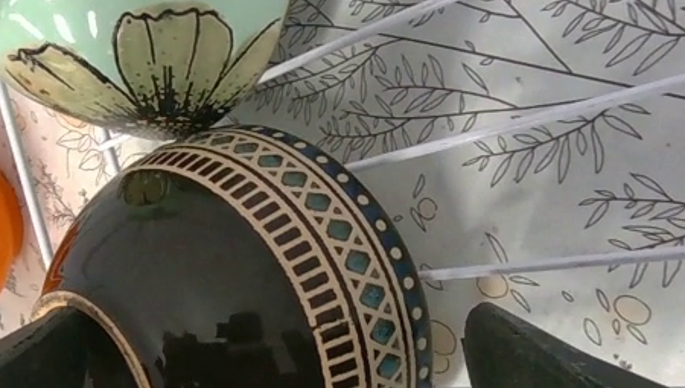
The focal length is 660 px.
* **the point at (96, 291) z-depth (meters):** 0.140
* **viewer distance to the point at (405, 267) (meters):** 0.150
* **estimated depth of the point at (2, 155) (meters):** 0.305
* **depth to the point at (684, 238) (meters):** 0.151
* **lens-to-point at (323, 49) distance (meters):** 0.169
